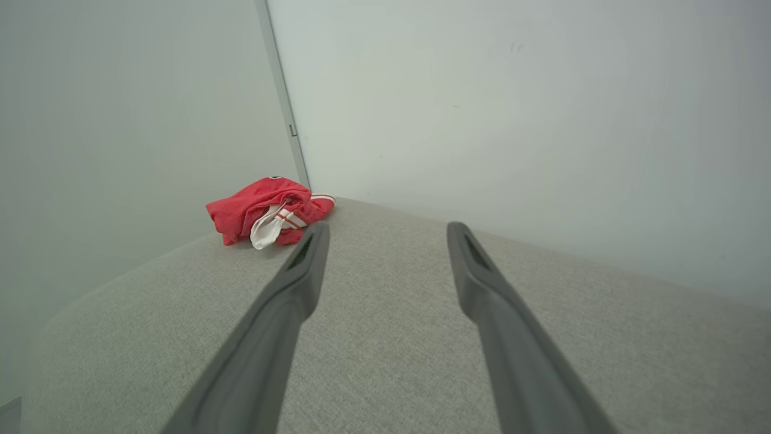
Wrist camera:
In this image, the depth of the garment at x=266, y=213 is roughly 0.414m.
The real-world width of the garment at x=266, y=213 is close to 0.146m.
